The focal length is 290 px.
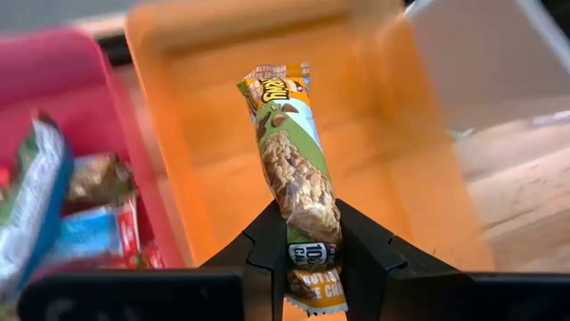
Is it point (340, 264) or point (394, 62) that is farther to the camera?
point (394, 62)

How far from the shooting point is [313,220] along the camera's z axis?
0.088 m

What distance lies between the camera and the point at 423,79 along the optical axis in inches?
8.40

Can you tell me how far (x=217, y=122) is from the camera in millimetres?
243

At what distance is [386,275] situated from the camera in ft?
0.187

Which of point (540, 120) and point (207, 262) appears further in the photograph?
point (540, 120)

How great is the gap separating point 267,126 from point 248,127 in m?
0.142

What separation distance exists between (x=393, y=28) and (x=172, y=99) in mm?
186

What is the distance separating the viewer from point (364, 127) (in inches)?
10.55

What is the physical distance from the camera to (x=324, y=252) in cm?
8.8

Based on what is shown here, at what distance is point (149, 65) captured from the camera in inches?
8.38

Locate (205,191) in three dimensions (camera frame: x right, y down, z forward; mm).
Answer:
(-67, 23, 235)

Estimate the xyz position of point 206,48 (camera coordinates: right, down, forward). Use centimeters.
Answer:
(-6.9, -9.8, 24.5)

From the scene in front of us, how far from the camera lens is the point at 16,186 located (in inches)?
6.83

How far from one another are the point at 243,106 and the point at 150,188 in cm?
10.0

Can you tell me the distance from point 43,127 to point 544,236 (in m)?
0.443

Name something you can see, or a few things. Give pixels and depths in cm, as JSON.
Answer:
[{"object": "brown-and-tan granola bar", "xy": [294, 169], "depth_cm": 9.7}, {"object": "orange bin", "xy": [223, 134], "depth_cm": 24.3}, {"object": "pink bin", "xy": [61, 98], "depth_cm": 22.3}]

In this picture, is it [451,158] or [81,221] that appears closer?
[81,221]
